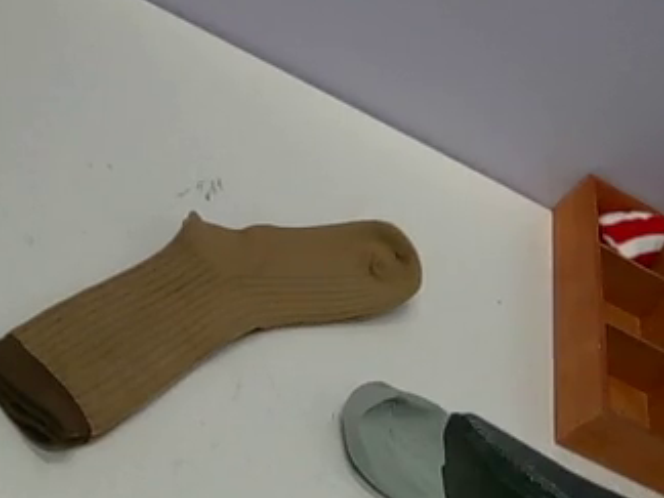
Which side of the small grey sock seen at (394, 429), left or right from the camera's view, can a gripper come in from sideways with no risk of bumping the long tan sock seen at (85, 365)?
right
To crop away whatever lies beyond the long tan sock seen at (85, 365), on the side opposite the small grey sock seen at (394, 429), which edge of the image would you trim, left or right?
left
